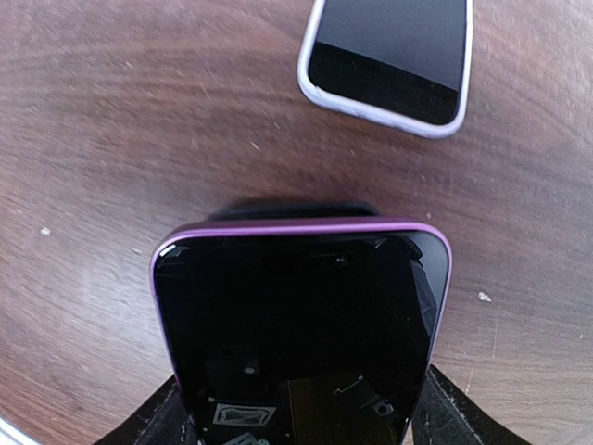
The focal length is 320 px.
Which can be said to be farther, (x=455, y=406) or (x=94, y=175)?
(x=94, y=175)

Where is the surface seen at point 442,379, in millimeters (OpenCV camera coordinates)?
(40, 45, 74)

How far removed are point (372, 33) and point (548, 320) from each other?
0.180 metres

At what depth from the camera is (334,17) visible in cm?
11.7

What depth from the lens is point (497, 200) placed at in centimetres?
13.4

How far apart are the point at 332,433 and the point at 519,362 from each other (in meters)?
0.130

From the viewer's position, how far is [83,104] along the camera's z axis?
12.3 cm

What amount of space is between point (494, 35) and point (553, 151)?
2.90 inches

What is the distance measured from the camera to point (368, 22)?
11.7 cm

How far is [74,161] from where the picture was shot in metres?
0.124

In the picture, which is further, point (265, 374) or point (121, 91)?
point (121, 91)

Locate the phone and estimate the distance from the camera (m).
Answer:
(296, 314), 0.070 m

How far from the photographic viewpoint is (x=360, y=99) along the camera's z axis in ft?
0.391

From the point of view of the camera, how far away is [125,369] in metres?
0.126

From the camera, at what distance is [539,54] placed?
0.134 m

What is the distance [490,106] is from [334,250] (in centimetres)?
12.9

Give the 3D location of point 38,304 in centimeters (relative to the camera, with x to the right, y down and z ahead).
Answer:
(-14.1, 4.5, 12.3)

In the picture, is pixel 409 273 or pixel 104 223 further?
pixel 104 223
